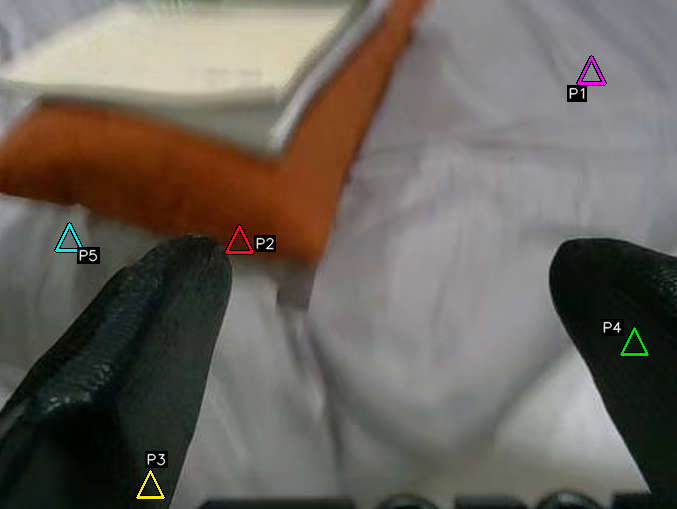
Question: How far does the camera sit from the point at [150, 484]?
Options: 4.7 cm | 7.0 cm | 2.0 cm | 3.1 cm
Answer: 7.0 cm

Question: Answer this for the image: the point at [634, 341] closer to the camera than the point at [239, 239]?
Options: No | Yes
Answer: Yes

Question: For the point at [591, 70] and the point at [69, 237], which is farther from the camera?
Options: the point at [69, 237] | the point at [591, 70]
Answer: the point at [591, 70]

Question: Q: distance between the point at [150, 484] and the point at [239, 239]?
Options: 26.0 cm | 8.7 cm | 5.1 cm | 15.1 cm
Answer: 26.0 cm

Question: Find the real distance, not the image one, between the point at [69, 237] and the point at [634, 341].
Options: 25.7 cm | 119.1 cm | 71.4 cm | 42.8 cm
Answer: 42.8 cm

